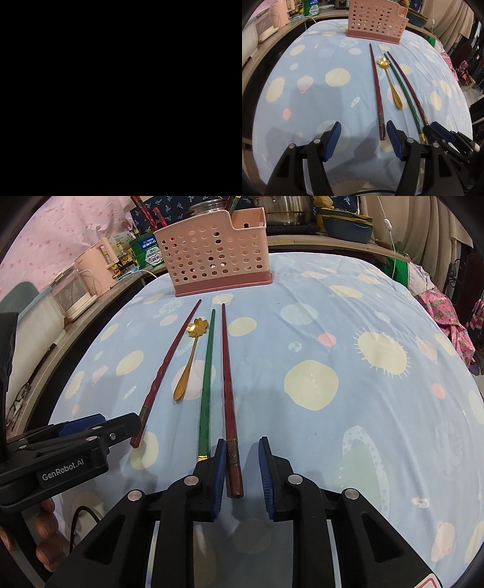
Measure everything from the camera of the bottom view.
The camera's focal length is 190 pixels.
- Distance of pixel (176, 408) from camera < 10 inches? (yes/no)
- yes
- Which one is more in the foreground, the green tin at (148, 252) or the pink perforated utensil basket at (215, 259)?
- Looks like the pink perforated utensil basket.
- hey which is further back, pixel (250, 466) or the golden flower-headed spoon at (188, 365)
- I think the golden flower-headed spoon at (188, 365).
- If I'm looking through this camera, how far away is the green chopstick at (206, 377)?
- Close to 167 millimetres.
